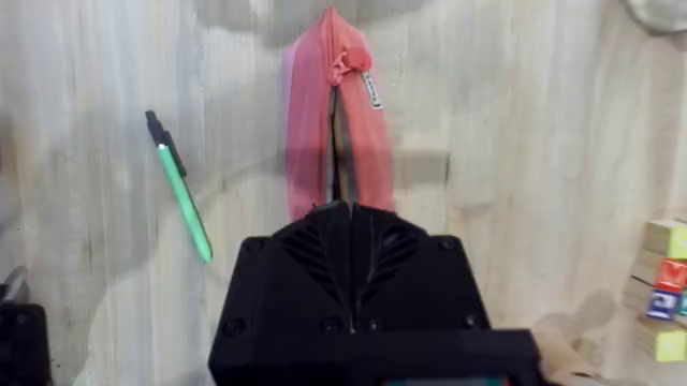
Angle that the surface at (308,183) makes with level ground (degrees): 47°
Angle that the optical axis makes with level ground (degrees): 81°
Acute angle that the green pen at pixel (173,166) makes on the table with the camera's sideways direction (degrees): 72°
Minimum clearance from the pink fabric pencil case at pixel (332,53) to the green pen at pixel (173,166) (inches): 4 inches
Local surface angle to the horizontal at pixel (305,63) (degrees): 64°
